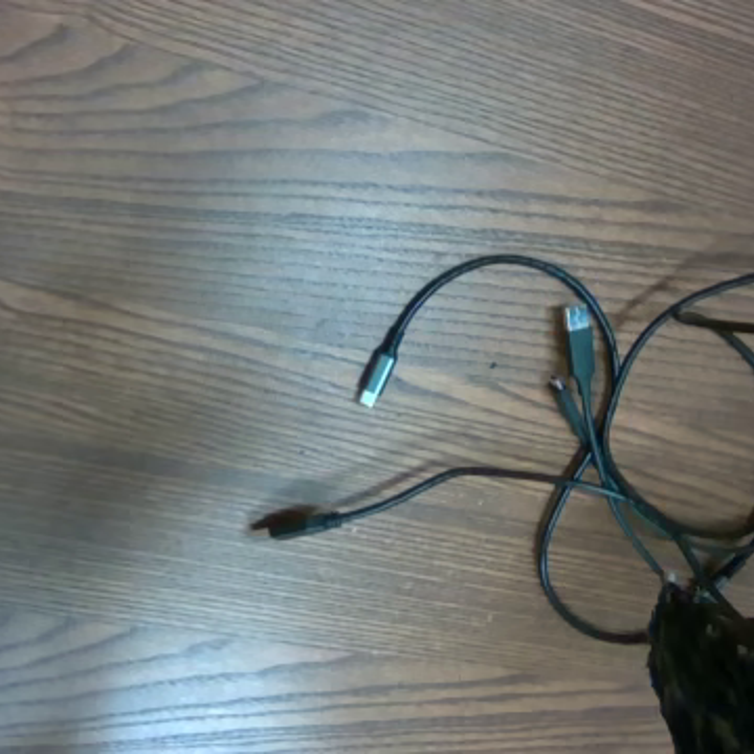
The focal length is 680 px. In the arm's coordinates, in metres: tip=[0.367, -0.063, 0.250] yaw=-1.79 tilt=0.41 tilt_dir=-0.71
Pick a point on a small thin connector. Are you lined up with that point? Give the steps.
Small thin connector: at (380, 367)
Spot straight below the gripper: (229, 396)
Error right in the picture ≈ 0.077 m
Error up in the picture ≈ 0.014 m
Picture right, in the arm's axes = (cos(yaw), sin(yaw)) = (cos(-1.79), sin(-1.79)) = (-0.217, -0.976)
Picture up, in the arm's axes = (-sin(yaw), cos(yaw)) = (0.976, -0.217)
Move = error right × picture right + error up × picture up = 0.077 × (-0.217, -0.976) + 0.014 × (0.976, -0.217) = (-0.003, -0.078) m
Goal = tip + move = (0.367, -0.063) + (-0.003, -0.078) = (0.364, -0.141) m
Distance to move = √((-0.003)² + (-0.078)²) = 0.078 m
Lined up (within 0.02 m)? 0.078 ≥ 0.02, so no
